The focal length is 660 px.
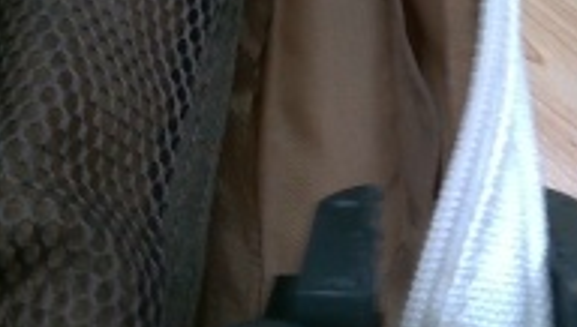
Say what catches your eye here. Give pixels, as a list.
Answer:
- brown mesh pocket [94,97]

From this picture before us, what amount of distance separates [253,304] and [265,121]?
57mm

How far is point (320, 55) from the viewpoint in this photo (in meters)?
0.209

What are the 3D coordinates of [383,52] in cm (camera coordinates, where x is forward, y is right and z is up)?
(20.3, 3.0, 3.4)

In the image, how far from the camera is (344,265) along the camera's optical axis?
80mm

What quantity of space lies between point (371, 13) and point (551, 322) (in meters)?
0.151

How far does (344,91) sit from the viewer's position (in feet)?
0.659

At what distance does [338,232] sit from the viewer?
3.47 inches

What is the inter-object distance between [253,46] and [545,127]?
0.095 meters

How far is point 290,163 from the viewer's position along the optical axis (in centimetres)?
19.6

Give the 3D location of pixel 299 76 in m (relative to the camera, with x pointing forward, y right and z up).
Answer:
(0.208, 0.004, 0.027)

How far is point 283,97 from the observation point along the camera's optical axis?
0.207m

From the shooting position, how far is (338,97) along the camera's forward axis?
200mm

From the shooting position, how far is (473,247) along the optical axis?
7.3 cm
